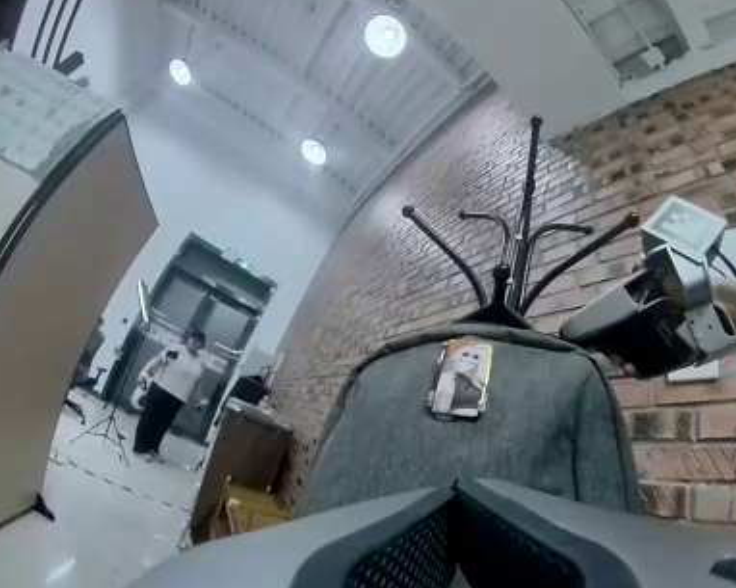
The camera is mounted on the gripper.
what depth is the point at (234, 263) at Answer: 4.41 m.
what depth is the point at (382, 334) at Answer: 1.43 m.
what depth is the point at (272, 446) at Answer: 1.61 m.
what depth is the point at (343, 328) at Answer: 2.04 m.
what depth is the point at (249, 147) at Answer: 4.60 m.
what depth is the point at (288, 226) at Answer: 4.63 m.
Can you tell how far the point at (282, 488) is from the camera? Answer: 1.54 m.
